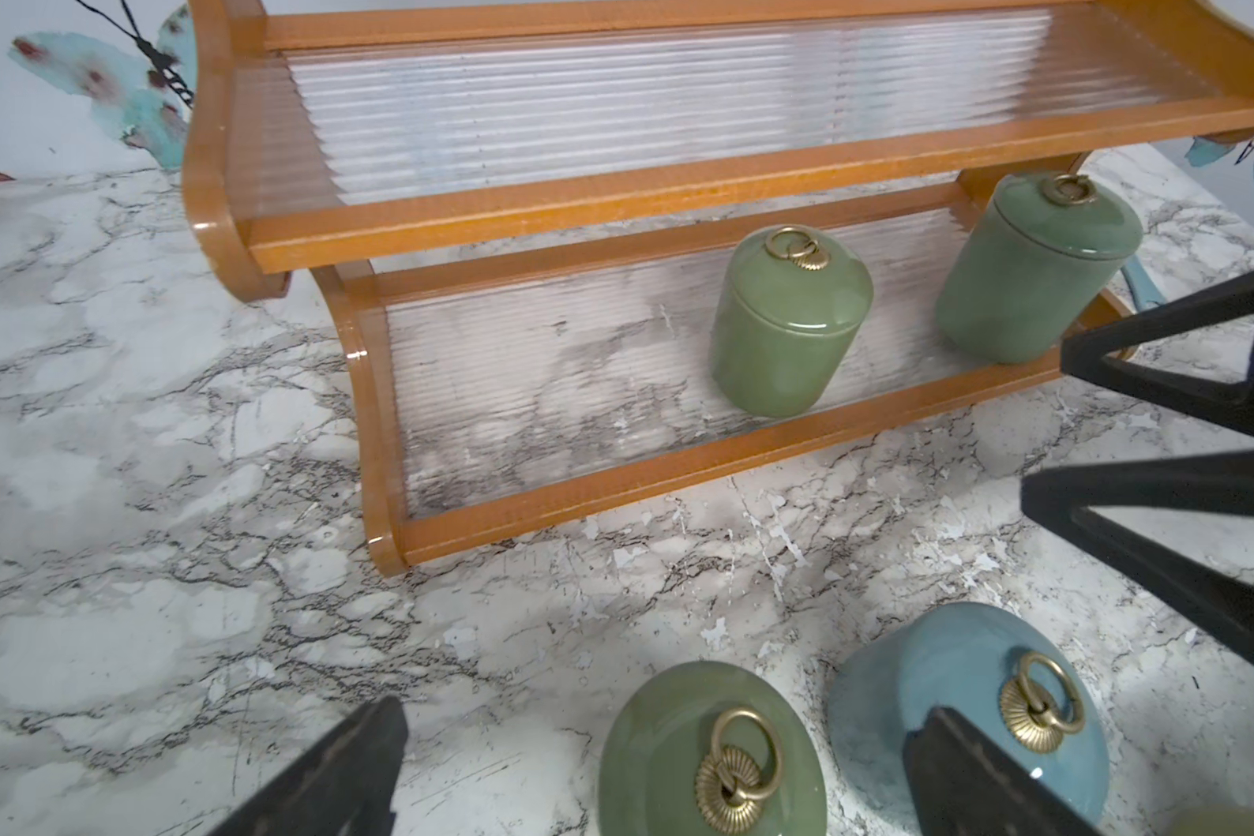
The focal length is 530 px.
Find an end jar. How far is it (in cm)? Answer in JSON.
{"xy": [1032, 269], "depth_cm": 30.0}
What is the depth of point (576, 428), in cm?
32.1
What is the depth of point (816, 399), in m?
0.31
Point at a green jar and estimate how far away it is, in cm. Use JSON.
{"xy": [712, 771], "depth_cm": 16.2}
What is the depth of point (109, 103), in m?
0.37
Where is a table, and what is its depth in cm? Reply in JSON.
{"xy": [88, 515], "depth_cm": 26.9}
